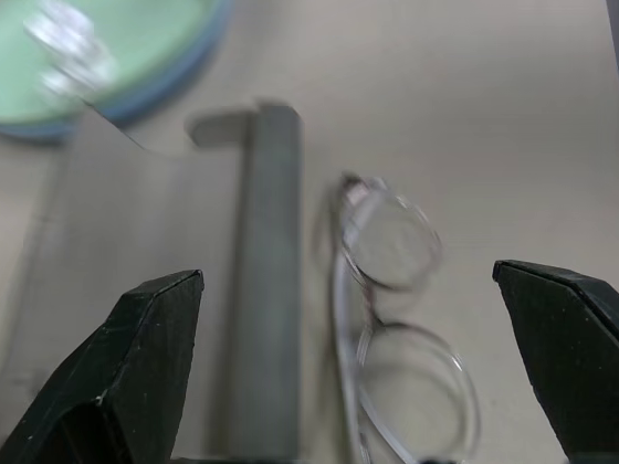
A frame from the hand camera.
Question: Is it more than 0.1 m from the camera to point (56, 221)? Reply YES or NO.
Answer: YES

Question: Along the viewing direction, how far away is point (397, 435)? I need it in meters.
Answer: 0.157

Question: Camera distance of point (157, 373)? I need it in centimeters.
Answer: 7.3

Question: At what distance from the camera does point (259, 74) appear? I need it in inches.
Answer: 10.1

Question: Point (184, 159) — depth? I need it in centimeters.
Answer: 23.4

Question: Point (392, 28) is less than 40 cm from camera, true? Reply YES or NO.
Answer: YES

